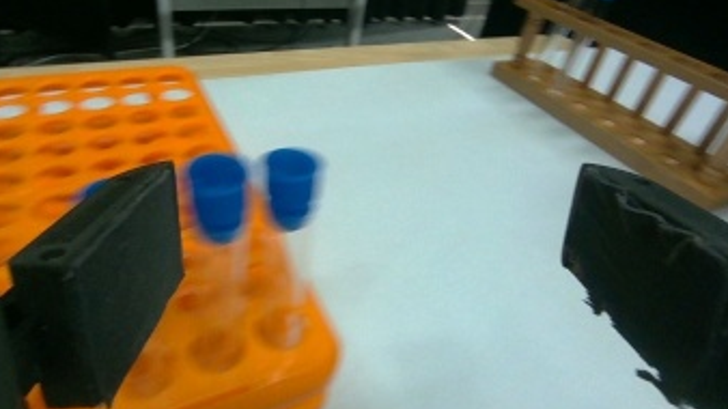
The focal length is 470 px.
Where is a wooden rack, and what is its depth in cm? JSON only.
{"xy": [690, 166], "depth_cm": 36.5}
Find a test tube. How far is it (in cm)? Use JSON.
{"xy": [216, 175], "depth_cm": 11.3}
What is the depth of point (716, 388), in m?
0.064
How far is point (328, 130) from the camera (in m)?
0.371
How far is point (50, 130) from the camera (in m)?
0.248
